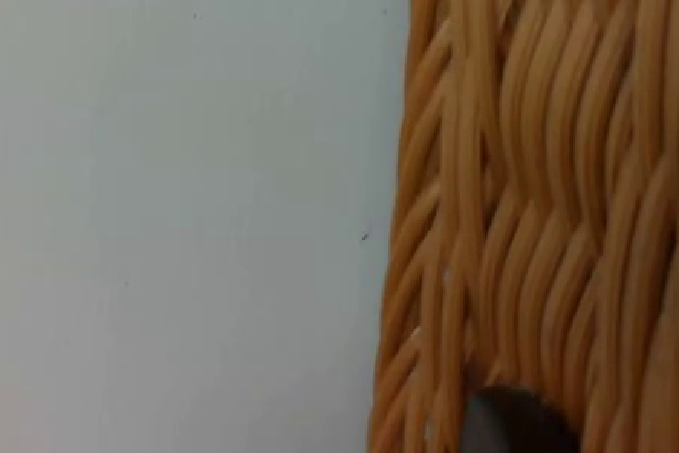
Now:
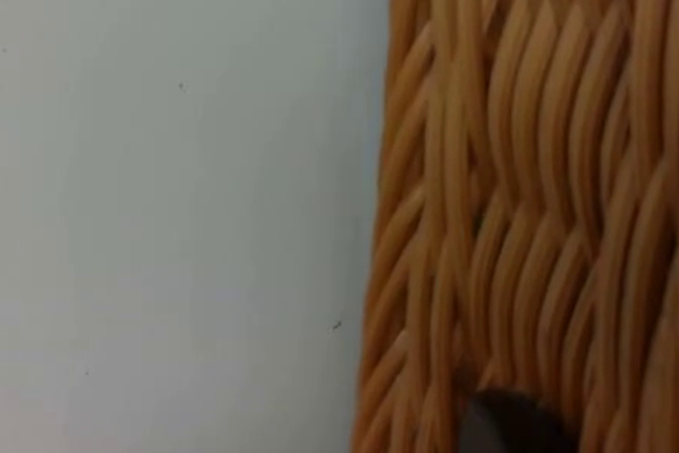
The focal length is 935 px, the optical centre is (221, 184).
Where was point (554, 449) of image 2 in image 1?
on the gripper
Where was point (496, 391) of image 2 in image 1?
on the gripper
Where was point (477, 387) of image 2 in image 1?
moved
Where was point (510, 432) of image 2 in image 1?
on the gripper
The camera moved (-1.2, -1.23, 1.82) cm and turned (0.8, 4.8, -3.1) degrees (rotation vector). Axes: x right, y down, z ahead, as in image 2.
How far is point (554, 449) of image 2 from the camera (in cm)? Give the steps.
Match in image 1: it moves with the camera, so can't triangulate
Estimated depth ≈ 9.5 cm
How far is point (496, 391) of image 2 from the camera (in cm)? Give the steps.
Match in image 1: it moves with the camera, so can't triangulate
Estimated depth ≈ 11.5 cm
